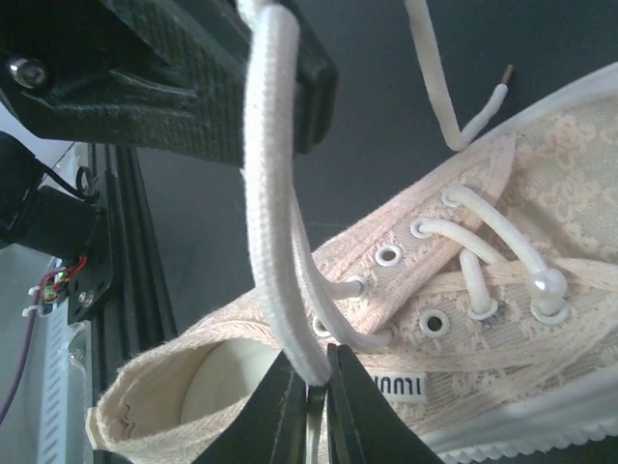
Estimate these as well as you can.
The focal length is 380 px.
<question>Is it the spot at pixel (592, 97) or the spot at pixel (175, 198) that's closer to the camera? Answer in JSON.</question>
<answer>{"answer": "spot at pixel (592, 97)"}</answer>
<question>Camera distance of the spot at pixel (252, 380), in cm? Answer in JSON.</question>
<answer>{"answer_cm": 16.3}</answer>
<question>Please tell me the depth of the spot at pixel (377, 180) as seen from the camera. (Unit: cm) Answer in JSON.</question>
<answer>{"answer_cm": 21.6}</answer>
